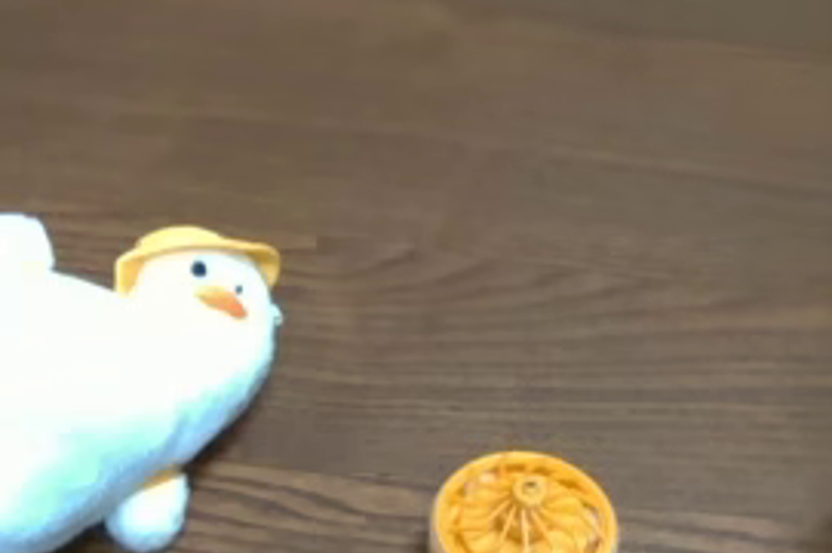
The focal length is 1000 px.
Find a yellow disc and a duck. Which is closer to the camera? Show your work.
Yellow disc: pixel (523, 514), depth ≈ 27.5 cm
Duck: pixel (10, 394), depth ≈ 23.6 cm
Depths: 23.6 < 27.5
Answer: duck
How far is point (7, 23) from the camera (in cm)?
51.3
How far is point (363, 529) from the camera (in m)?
0.294
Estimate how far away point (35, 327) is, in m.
0.248
